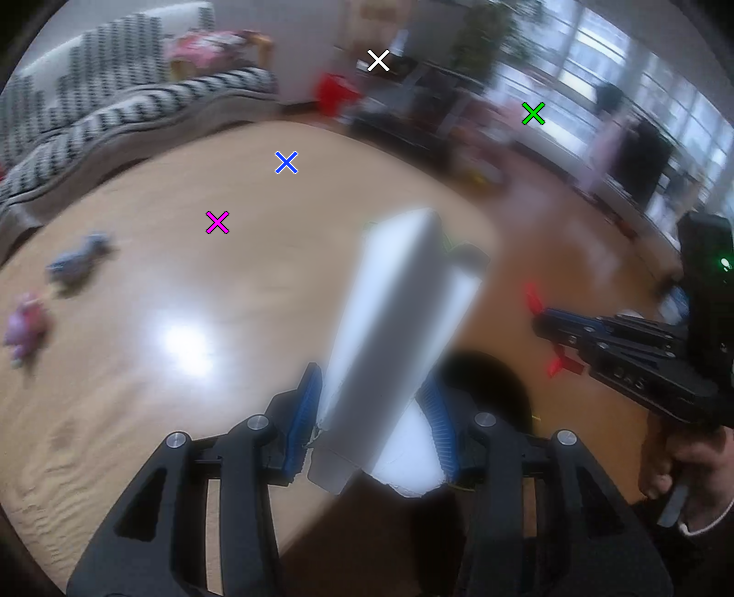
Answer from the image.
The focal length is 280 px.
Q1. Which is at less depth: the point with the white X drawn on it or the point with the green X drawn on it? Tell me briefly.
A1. The point with the white X drawn on it is closer.

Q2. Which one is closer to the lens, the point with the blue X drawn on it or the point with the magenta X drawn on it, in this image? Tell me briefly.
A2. Pretty sure it's the point with the magenta X drawn on it.

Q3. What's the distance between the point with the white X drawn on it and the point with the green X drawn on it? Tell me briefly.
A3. The distance is about 74.4 inches.

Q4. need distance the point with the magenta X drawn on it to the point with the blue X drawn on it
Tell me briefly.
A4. Straight line: 6.5 inches.

